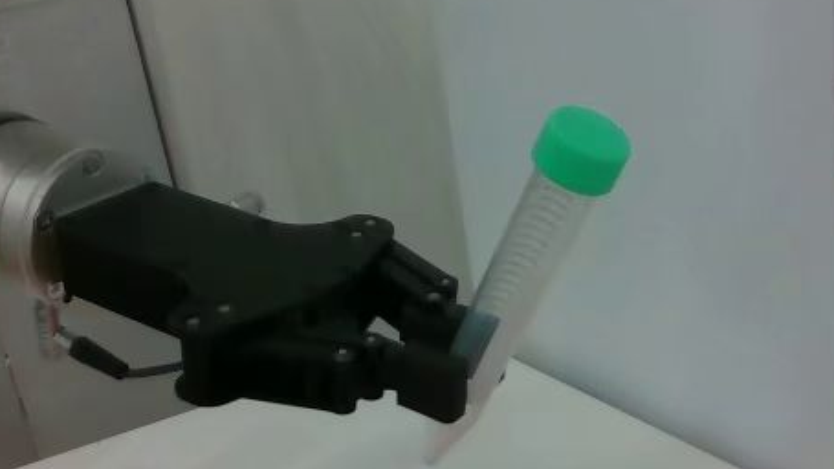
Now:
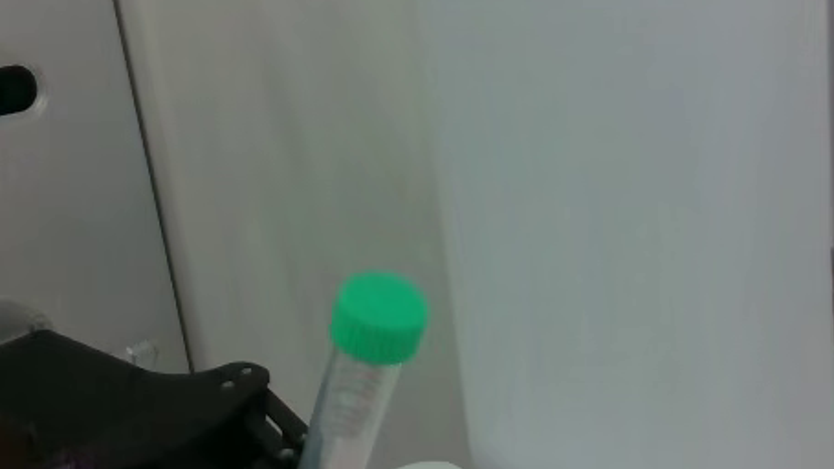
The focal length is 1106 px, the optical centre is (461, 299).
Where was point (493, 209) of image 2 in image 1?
[496, 71]
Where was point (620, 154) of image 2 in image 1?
[623, 2]
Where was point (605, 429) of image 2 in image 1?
[612, 284]
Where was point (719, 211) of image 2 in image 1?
[724, 52]
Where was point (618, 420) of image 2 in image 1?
[624, 274]
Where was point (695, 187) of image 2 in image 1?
[700, 29]
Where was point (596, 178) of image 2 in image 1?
[599, 29]
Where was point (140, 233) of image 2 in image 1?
[137, 129]
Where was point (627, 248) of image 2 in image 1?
[632, 98]
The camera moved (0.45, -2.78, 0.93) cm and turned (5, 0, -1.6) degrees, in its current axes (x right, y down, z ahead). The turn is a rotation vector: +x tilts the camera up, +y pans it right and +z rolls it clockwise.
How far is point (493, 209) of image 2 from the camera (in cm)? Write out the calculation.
In image 1: (496, 71)
Lens distortion: small
Corrected for the turn = (496, 71) rotated by (-5, 0, 1.6) degrees = (500, 171)
Disparity in y = 171 − 209 = -38 px
Pixels from centre = 171 − 299 = -128 px
Depth = (focal length × move down − pixels from centre × move ahead) ÷ disparity = (1106 × (-2.78) − (-128) × 0.93) ÷ (-38) = (-3074.68 − (-119.04)) ÷ (-38) = -2955.64 ÷ (-38) = 77.8 cm
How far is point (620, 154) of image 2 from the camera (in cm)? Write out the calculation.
In image 1: (623, 2)
Lens distortion: small
Corrected for the turn = (623, 2) rotated by (-5, 0, 1.6) degrees = (627, 108)
Disparity in y = 108 − 154 = -46 px
Pixels from centre = 108 − 299 = -191 px
Depth = (focal length × move down − pixels from centre × move ahead) ÷ disparity = (1106 × (-2.78) − (-191) × 0.93) ÷ (-46) = (-3074.68 − (-177.63)) ÷ (-46) = -2897.05 ÷ (-46) = 63.0 cm
